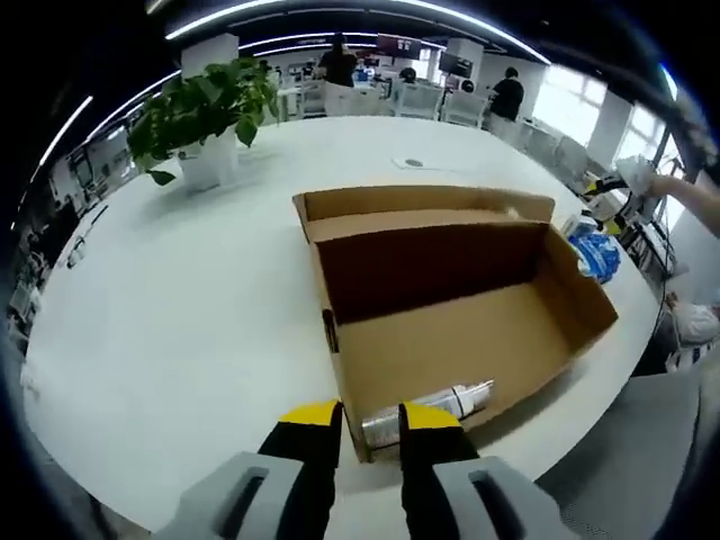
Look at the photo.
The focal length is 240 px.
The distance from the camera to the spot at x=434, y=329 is 24 cm.
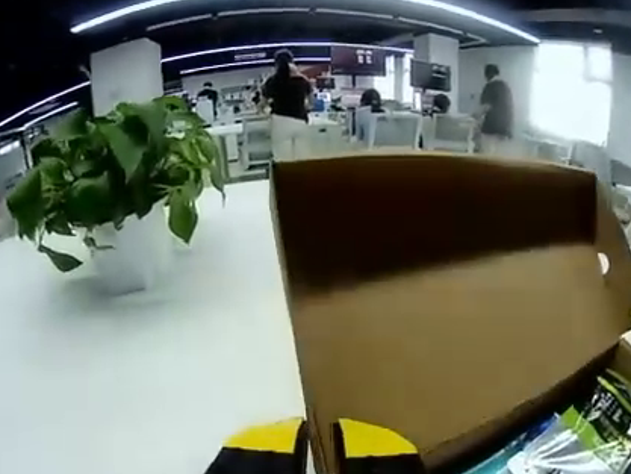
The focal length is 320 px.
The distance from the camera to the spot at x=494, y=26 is 378 cm.
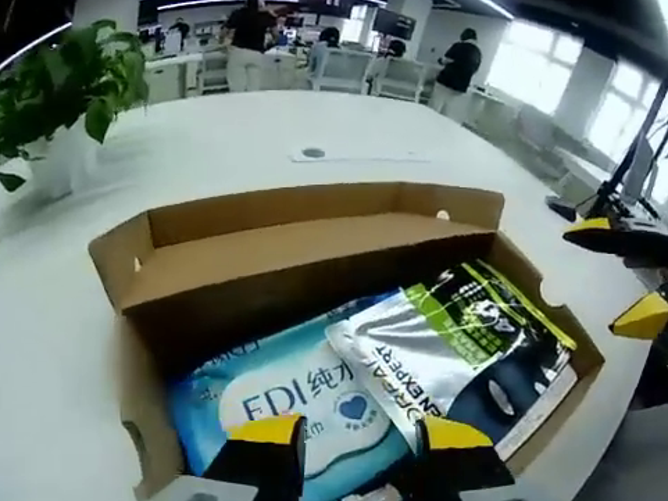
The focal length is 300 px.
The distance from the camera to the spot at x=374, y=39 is 291 cm.
